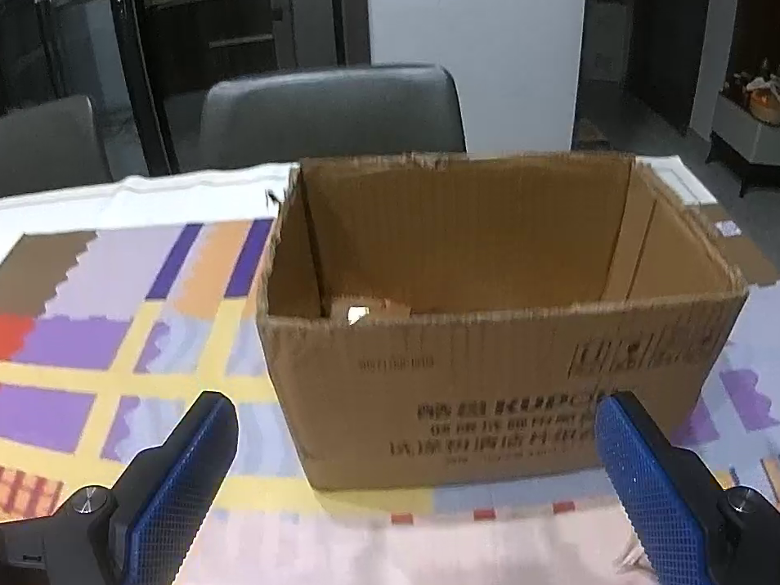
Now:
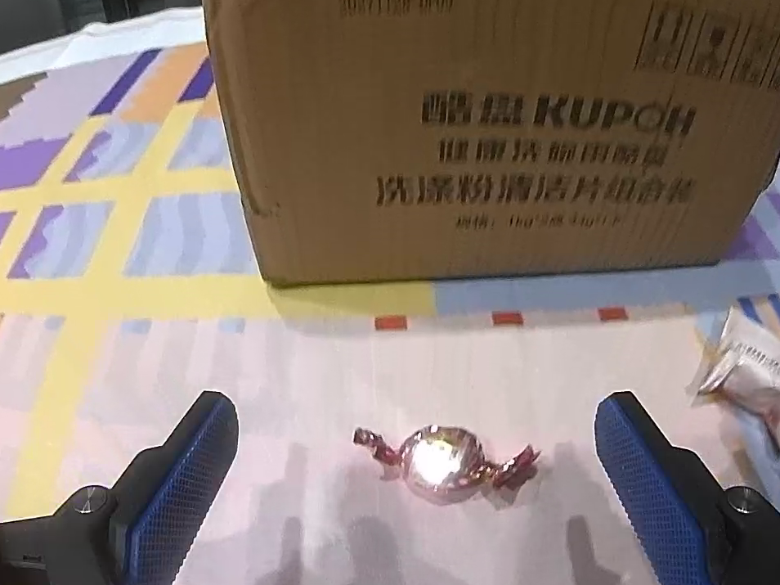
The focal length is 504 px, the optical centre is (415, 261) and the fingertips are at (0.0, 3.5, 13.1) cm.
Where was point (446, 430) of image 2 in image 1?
out of view
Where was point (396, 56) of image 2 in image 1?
[398, 389]
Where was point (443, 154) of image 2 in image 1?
[433, 431]
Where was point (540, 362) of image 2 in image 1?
[506, 546]
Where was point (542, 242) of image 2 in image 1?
[509, 465]
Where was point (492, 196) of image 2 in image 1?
[470, 448]
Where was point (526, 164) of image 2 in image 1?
[492, 431]
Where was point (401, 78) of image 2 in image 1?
[402, 398]
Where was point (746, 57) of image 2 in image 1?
[660, 350]
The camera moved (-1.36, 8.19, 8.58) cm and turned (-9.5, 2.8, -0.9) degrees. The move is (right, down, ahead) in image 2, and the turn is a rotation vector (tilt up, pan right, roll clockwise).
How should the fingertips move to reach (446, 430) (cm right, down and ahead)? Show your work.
Match in image 1: out of view, so can't triangulate
Estimated depth ≈ 16.1 cm
Right of the camera ≈ 1.0 cm
Down from the camera ≈ 5.6 cm
Offset = (right, down, depth) - fingertips = (1.0, 5.6, 16.1) - (0.0, 3.5, 13.1) = (1.0, 2.1, 3.0) cm
Is that point where the fingertips would close? no
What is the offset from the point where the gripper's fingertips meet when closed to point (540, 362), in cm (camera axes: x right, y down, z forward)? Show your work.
Match in image 1: (506, 546)
Lens distortion: too large to triangulate
Estimated depth ≈ 19.9 cm
Right of the camera ≈ 5.1 cm
Down from the camera ≈ 4.1 cm
Offset = (right, down, depth) - fingertips = (5.1, 4.1, 19.9) - (0.0, 3.5, 13.1) = (5.1, 0.6, 6.8) cm
Is that point where the fingertips would close? no
